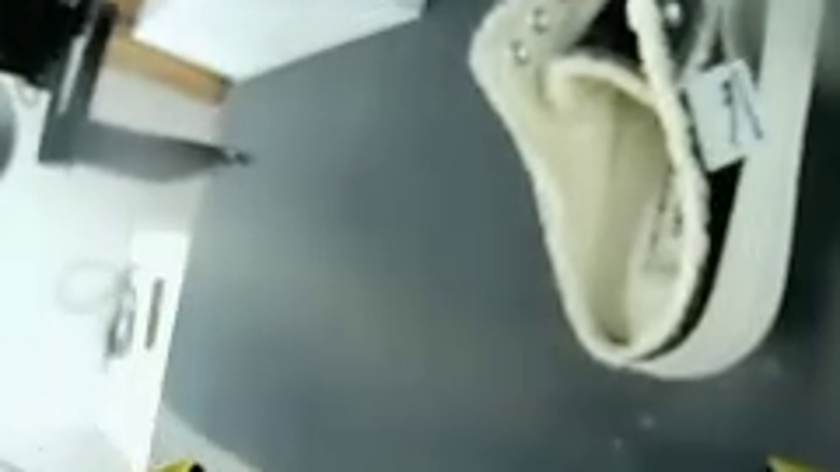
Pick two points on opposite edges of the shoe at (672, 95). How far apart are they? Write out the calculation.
True size: about 13.1 cm
Edges: (475, 69), (808, 113)
Size in the image = sqrt((808 - 475)^2 + (113 - 69)^2) = 336 px
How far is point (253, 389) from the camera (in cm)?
59.1
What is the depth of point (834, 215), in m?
0.26
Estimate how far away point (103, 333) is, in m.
1.49
